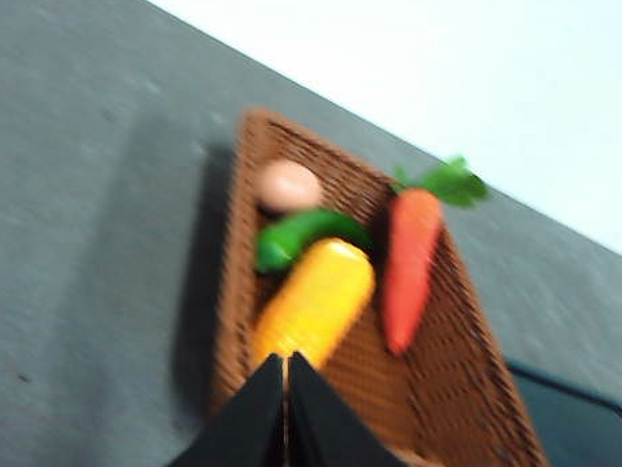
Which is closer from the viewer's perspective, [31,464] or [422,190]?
[31,464]

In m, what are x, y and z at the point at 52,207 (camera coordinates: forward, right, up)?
(0.358, -0.153, 0.015)

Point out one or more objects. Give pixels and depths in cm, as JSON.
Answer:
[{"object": "corn", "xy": [315, 299], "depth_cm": 34.3}, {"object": "carrot", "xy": [410, 265], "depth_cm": 45.5}, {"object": "brown wicker basket", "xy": [459, 416], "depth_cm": 37.6}]

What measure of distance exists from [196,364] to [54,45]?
0.32m

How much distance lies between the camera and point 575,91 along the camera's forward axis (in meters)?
0.85

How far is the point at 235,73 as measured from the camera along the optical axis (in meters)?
0.68

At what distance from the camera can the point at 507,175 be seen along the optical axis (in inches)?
36.55

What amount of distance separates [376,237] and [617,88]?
538 mm

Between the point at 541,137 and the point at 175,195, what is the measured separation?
2.069ft

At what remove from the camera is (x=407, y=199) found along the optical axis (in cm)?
49.0

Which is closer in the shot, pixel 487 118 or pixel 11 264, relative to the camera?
pixel 11 264

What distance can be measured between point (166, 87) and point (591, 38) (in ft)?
1.84

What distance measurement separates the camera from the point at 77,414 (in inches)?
10.77

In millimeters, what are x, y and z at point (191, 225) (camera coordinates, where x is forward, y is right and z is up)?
(425, -83, 6)

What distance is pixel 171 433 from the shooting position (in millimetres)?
295

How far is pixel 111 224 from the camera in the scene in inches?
14.91

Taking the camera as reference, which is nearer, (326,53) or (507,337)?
(507,337)

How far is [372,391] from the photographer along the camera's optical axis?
0.39 meters
